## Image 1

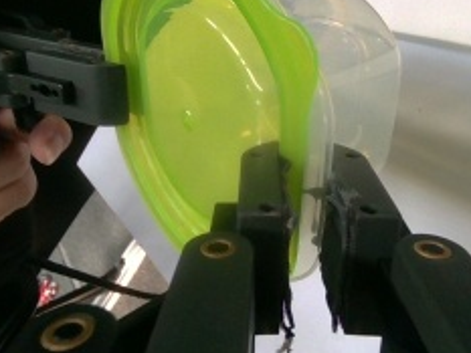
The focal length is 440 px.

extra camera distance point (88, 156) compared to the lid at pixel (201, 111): 16.1 inches.
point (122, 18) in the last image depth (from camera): 6.3 inches.
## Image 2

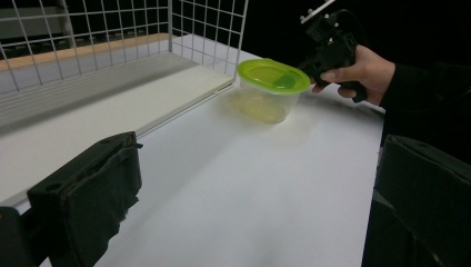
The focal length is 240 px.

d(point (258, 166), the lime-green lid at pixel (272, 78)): 6.1 inches.
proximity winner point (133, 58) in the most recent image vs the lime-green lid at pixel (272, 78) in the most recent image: The lime-green lid at pixel (272, 78) in the most recent image.
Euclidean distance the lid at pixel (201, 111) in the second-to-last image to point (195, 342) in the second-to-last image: 3.9 inches.
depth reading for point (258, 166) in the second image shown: 10.8 inches.
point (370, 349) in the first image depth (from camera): 9.5 inches.
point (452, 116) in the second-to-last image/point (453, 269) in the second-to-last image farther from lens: Point (452, 116) in the second-to-last image.
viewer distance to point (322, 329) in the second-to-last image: 10.4 inches.
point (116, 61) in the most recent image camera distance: 15.8 inches.
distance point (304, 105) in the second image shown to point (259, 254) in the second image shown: 11.2 inches.
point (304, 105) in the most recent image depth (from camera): 16.3 inches.
